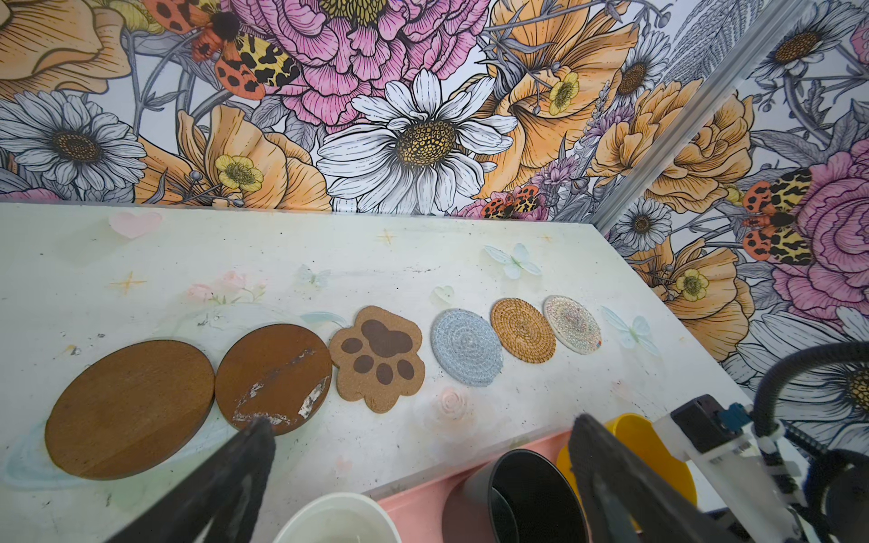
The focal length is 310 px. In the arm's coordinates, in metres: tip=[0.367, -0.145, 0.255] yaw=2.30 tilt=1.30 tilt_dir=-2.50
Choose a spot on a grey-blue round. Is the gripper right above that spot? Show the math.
Grey-blue round: at (465, 347)
Going straight down, the gripper lands at: (345, 535)
Gap right in the picture ≈ 0.136 m
Gap up in the picture ≈ 0.195 m
Picture right, in the arm's axes = (cos(yaw), sin(yaw)) = (cos(2.30), sin(2.30)) = (-0.666, 0.746)
Picture up, in the arm's axes = (-sin(yaw), cos(yaw)) = (-0.746, -0.666)
Move = gap right × picture right + gap up × picture up = 0.136 × (-0.666, 0.746) + 0.195 × (-0.746, -0.666) = (-0.236, -0.028) m
Goal = tip + move = (0.367, -0.145) + (-0.236, -0.028) = (0.131, -0.173) m
Distance to move = √((-0.236)² + (-0.028)²) = 0.238 m
Lined up (within 0.02 m)? 0.238 ≥ 0.02, so no
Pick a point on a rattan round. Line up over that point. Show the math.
Rattan round: at (522, 331)
Going straight down, the gripper lands at: (345, 535)
Gap right in the picture ≈ 0.236 m
Gap up in the picture ≈ 0.241 m
Picture right, in the arm's axes = (cos(yaw), sin(yaw)) = (cos(2.30), sin(2.30)) = (-0.666, 0.746)
Picture up, in the arm's axes = (-sin(yaw), cos(yaw)) = (-0.746, -0.666)
Move = gap right × picture right + gap up × picture up = 0.236 × (-0.666, 0.746) + 0.241 × (-0.746, -0.666) = (-0.337, 0.016) m
Goal = tip + move = (0.367, -0.145) + (-0.337, 0.016) = (0.030, -0.129) m
Distance to move = √((-0.337)² + 0.016²) = 0.337 m
Already lined up (within 0.02 m)? 0.337 ≥ 0.02, so no
